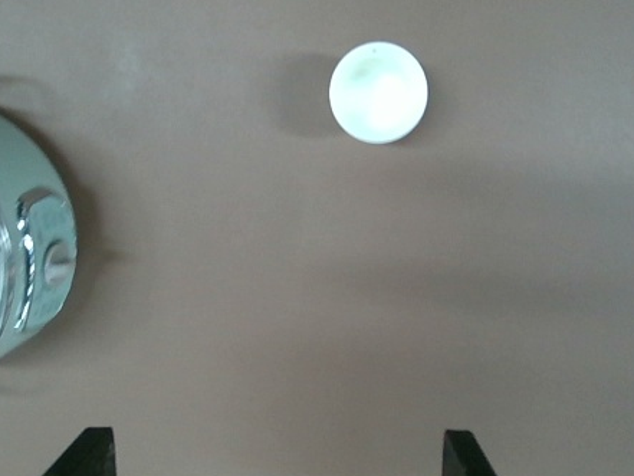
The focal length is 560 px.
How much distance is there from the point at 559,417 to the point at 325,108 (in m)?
0.41

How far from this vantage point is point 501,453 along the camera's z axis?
59.6cm

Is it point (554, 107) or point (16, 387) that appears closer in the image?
point (554, 107)

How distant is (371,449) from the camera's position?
1.947 ft

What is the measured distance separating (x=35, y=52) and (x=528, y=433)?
0.62 m

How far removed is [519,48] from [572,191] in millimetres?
147

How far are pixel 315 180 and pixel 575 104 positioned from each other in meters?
0.26

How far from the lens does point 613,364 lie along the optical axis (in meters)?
0.58

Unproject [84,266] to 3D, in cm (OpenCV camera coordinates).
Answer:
(-23.3, 2.9, 55.4)

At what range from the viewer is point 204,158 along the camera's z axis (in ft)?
1.75

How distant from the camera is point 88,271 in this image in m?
0.56

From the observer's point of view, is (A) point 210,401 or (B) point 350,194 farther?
(A) point 210,401

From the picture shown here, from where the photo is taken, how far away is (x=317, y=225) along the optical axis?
54.7 cm

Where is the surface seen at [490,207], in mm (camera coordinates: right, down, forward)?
(170, -29, 546)

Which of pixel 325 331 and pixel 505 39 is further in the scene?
pixel 325 331

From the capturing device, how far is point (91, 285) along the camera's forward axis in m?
0.56

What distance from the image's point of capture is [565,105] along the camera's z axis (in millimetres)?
528

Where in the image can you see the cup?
(378, 92)
